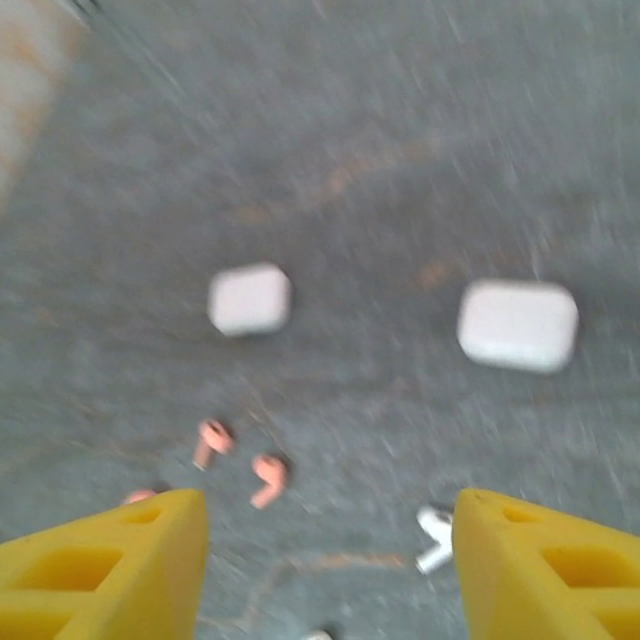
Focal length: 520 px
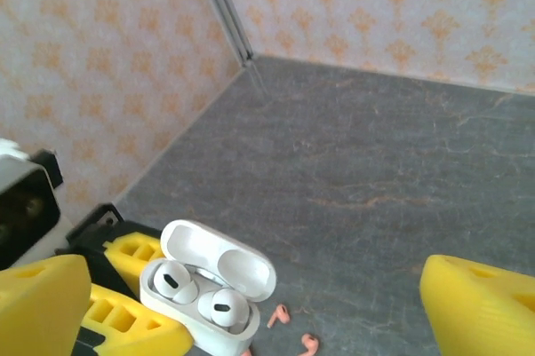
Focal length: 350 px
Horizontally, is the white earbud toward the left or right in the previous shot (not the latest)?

right

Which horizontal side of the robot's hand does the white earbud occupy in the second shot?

left

